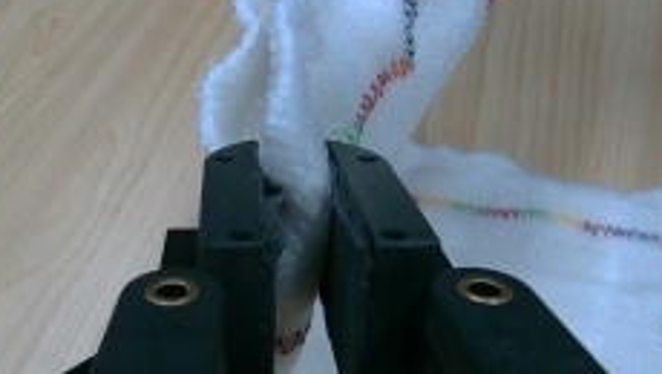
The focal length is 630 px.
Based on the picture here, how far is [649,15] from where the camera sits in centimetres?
29.8

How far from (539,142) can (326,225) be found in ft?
0.563

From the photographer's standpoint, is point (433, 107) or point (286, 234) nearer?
point (286, 234)

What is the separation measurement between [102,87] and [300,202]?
20.2cm

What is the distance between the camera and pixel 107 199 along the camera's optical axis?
0.759ft

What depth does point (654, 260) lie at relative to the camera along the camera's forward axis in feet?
0.699

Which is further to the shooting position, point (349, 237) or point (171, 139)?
point (171, 139)

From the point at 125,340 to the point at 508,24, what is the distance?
0.265 metres

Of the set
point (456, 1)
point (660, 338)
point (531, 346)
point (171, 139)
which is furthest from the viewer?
point (171, 139)

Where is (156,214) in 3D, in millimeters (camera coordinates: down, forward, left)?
(10, 227, 65)

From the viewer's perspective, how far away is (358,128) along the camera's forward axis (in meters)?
0.119

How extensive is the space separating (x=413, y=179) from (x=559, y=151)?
0.192 feet

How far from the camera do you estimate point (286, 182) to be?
3.83 inches

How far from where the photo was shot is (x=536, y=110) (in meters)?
0.261

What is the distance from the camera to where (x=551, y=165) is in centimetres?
24.4

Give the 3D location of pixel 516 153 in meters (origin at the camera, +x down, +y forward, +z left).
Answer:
(-0.012, 0.247, -0.068)

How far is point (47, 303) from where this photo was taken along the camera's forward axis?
0.668 feet

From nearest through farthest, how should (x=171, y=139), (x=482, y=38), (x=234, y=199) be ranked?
(x=234, y=199) → (x=171, y=139) → (x=482, y=38)

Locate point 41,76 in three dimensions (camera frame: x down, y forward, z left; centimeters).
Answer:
(-5.1, 27.3, 13.2)

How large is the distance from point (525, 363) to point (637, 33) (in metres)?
0.266

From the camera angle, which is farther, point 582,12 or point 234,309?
point 582,12

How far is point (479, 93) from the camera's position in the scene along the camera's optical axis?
266 mm

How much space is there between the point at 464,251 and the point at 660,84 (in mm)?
121
